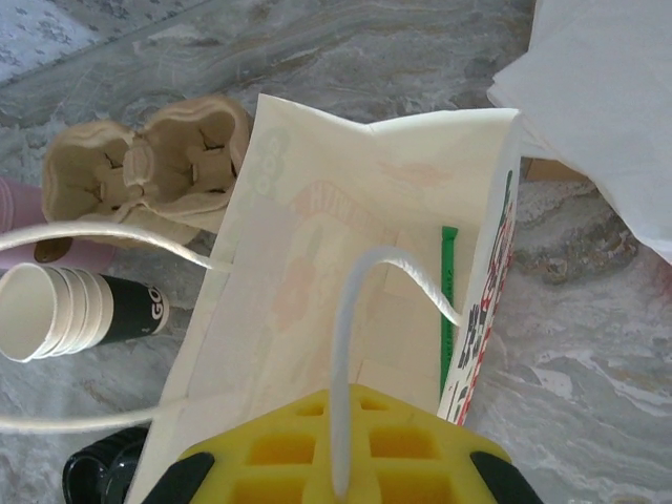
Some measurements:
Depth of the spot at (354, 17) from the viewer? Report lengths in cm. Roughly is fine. 48 cm.
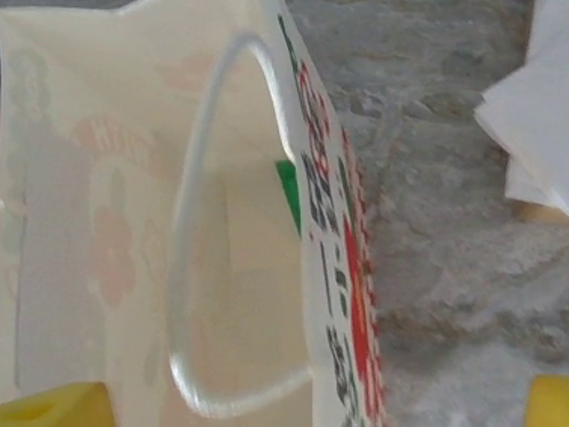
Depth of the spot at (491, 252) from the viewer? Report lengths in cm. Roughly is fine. 42 cm.
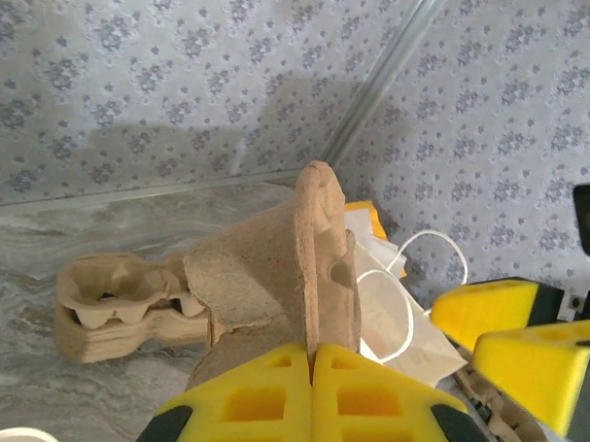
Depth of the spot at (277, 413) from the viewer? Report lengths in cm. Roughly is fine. 7 cm.
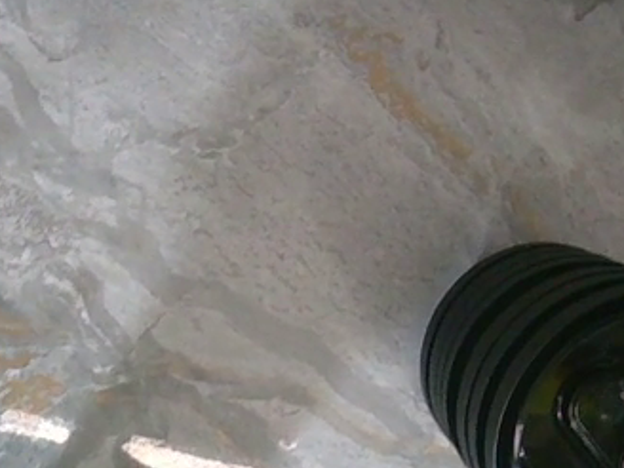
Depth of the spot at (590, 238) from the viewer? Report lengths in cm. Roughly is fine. 30 cm.
